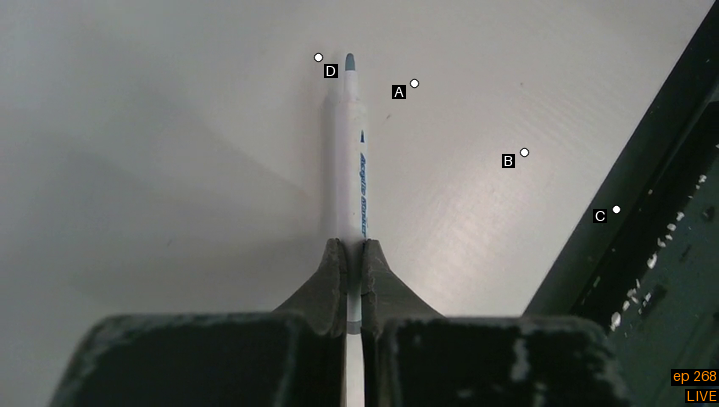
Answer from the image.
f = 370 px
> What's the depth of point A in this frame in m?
0.161
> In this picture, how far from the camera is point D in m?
0.156
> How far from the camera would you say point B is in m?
0.168
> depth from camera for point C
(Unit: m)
0.180
